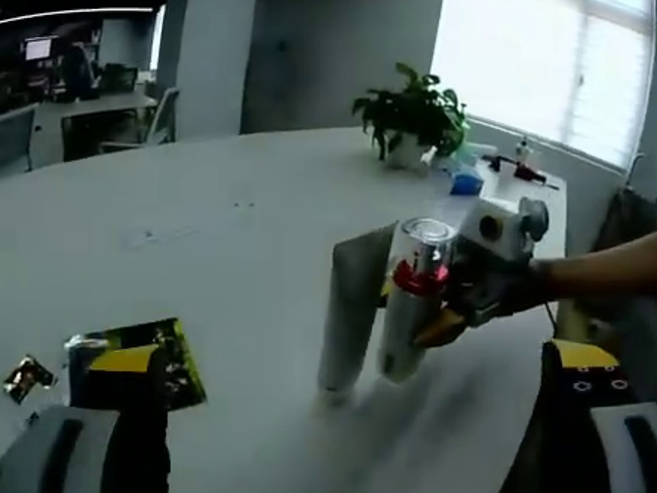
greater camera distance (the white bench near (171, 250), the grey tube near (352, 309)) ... the white bench
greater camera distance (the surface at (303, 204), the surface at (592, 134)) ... the surface at (592, 134)
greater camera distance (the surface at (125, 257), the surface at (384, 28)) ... the surface at (384, 28)
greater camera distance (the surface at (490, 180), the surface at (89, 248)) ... the surface at (490, 180)
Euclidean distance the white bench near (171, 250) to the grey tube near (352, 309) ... 366 millimeters
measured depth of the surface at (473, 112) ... 2178 millimeters
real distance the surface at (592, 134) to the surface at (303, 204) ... 2275 millimeters
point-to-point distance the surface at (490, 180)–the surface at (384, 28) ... 2151 millimeters
